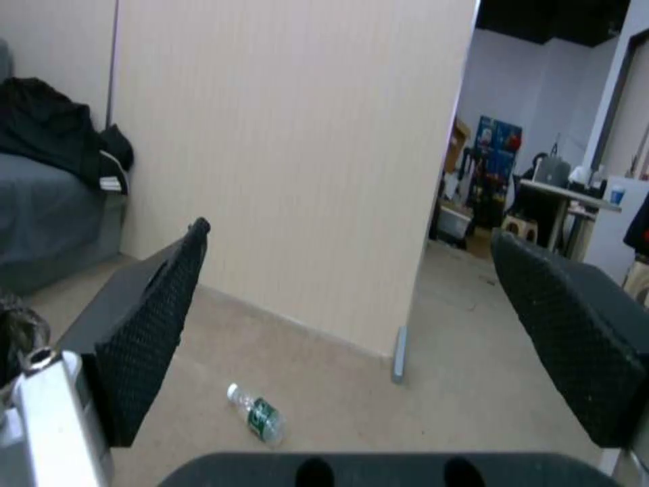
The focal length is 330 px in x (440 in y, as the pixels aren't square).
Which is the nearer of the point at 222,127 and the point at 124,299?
the point at 124,299

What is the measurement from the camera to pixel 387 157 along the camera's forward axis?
1209mm

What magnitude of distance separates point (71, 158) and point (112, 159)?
14.5 centimetres

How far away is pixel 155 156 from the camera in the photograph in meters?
1.32

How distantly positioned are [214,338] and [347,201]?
590 millimetres

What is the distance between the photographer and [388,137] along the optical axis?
1199mm

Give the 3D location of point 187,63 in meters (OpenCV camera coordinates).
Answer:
(-0.528, -0.513, 1.254)

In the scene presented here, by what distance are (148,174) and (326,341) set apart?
2.876 ft

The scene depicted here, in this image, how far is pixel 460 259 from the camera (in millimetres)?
3518

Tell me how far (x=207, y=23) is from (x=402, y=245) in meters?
0.95

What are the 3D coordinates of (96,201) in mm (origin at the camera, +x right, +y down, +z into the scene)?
(-811, -113, 1158)

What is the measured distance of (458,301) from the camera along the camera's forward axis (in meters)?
2.20

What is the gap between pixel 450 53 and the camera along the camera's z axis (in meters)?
1.13

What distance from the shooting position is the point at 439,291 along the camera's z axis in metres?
2.30

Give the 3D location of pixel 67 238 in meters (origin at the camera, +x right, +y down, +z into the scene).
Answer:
(-0.847, -0.014, 1.072)

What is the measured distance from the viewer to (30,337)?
484 millimetres

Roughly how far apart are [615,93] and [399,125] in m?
5.44

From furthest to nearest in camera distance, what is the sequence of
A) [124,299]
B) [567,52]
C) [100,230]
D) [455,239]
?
[567,52]
[455,239]
[100,230]
[124,299]

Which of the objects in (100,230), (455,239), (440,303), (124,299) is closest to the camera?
(124,299)

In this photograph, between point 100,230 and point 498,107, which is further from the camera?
point 498,107

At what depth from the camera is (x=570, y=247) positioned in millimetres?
4663

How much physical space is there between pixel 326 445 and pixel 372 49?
0.96 metres

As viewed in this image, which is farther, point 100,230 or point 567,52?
point 567,52
